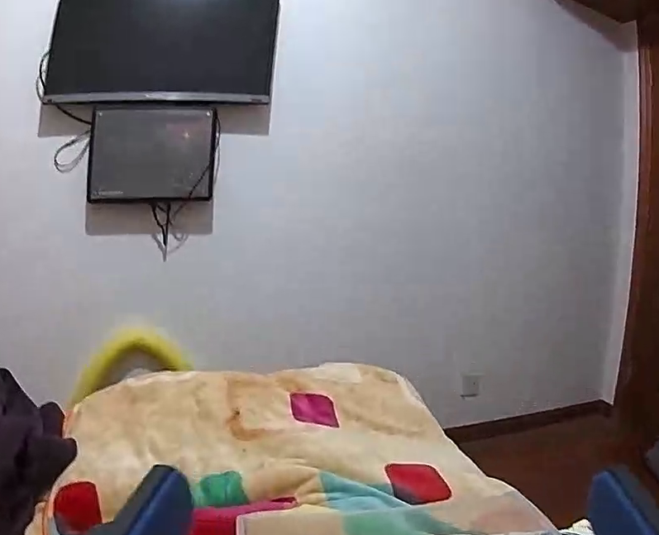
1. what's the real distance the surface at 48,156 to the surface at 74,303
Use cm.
47.6
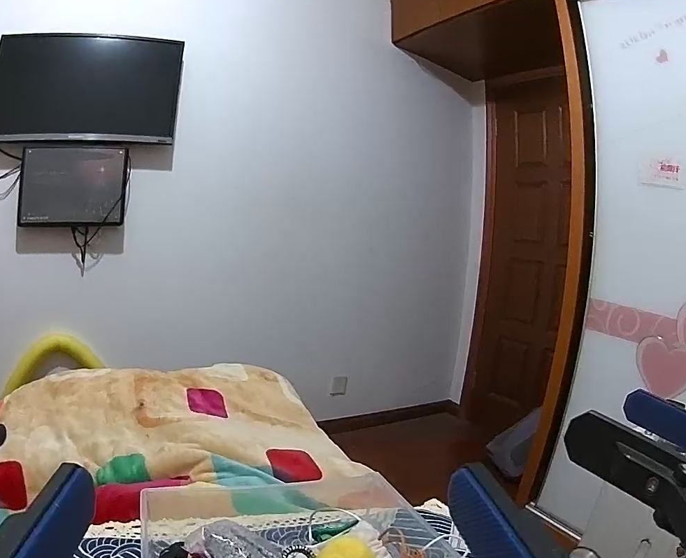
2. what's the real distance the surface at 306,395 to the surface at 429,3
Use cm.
203.4
